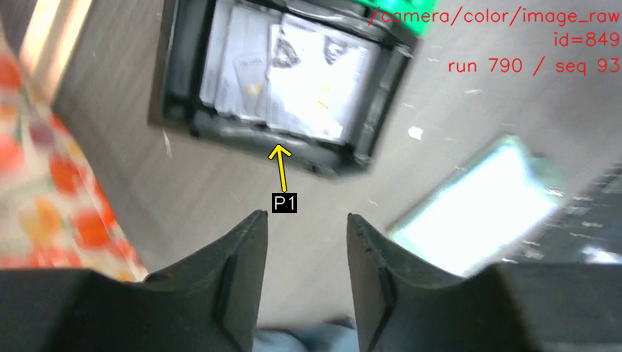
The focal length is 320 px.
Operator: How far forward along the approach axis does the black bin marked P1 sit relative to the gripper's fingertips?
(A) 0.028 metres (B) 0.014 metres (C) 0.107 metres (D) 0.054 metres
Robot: (C)
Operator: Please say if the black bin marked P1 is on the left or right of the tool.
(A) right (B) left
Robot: (B)
